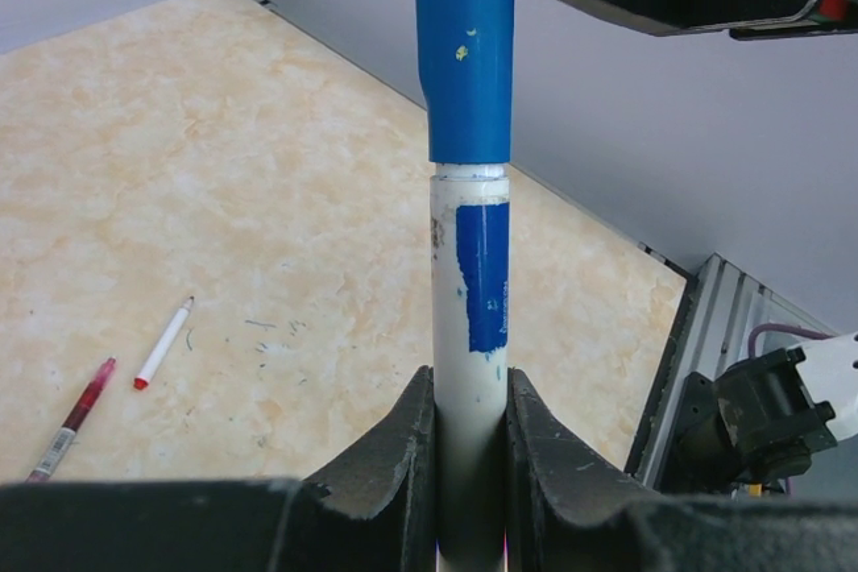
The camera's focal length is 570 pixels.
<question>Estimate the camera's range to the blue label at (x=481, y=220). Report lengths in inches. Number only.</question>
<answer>3.9</answer>
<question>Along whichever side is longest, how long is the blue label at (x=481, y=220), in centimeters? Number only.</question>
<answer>2.7</answer>
